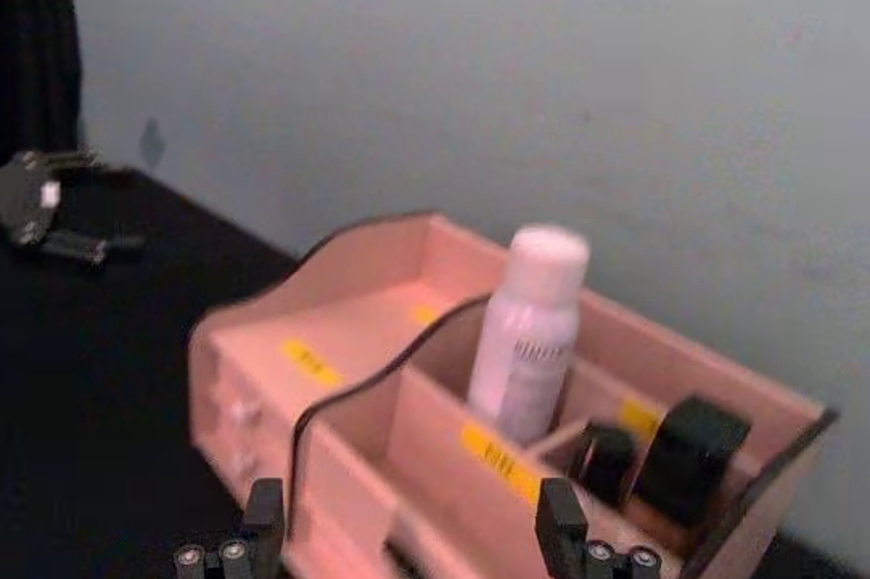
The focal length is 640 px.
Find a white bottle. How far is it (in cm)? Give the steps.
Pixel: (529, 333)
Edge pixels: (482, 322), (573, 343)
Size in the image = sqrt((573 - 482)^2 + (343 - 322)^2) = 93 px
Physical size ≈ 4.2 cm
Distance from the camera = focal length * physical size / size in the image = 640 * 4.2 / 93 = 28.9 cm
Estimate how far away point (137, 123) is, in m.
0.880
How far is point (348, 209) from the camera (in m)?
0.629
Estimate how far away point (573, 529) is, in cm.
14.5
